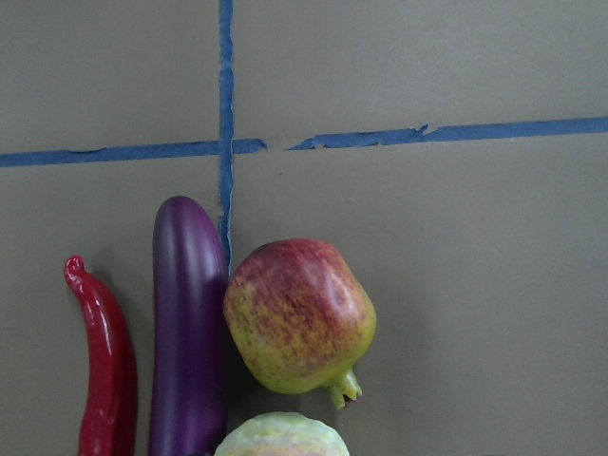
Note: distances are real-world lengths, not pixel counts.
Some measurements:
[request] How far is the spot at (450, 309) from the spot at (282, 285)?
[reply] I get 117 millimeters.
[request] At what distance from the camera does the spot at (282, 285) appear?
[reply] The camera is 202 millimeters from the spot at (282, 285).
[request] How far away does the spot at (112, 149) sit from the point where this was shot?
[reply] About 303 millimeters.
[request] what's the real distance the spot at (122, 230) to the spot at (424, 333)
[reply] Best guess: 203 millimeters.
